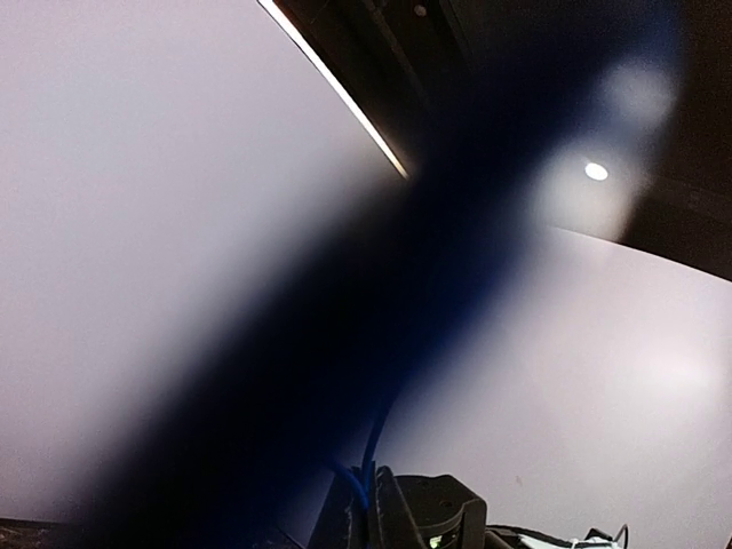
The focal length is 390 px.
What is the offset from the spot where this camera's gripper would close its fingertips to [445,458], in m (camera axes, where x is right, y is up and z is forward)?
(0.190, -0.340, 0.683)

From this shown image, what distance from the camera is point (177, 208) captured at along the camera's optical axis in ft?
1.774

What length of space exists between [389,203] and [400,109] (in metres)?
2.305

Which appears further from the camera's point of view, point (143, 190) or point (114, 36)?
point (143, 190)

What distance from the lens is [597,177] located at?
238.6cm

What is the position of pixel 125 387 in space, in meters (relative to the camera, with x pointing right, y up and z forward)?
(-0.369, -0.177, 0.535)

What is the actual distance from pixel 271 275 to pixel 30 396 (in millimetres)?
474

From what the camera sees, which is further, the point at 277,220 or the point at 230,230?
the point at 277,220

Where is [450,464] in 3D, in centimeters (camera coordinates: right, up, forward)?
(20.2, -40.7, 76.5)

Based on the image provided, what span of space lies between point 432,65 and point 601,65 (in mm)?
1211

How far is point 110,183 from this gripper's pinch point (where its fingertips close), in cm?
51.9

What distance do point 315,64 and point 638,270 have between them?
78.1 cm

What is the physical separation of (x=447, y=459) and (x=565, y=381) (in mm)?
300

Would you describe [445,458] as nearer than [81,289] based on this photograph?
No

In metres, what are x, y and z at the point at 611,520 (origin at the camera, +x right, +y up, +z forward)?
(0.494, -0.475, 0.546)

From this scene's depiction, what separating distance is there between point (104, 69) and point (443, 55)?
2.580 metres

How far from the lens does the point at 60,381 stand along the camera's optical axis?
44.4cm

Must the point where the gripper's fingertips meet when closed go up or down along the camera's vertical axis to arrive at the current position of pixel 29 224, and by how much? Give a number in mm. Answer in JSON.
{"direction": "up", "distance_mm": 118}

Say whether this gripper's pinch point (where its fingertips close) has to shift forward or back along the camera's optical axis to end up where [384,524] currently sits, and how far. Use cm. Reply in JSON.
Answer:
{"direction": "back", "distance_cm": 2.5}

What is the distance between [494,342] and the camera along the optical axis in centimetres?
81.8

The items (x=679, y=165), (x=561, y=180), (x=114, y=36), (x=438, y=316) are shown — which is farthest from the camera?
(x=561, y=180)

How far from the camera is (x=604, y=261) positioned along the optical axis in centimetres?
74.3

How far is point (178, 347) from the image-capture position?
1.982 ft

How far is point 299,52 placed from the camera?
2.015 ft

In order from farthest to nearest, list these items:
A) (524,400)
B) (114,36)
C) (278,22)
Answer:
(524,400)
(278,22)
(114,36)

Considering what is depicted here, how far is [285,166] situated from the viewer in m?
0.674

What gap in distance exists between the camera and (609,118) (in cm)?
203.3
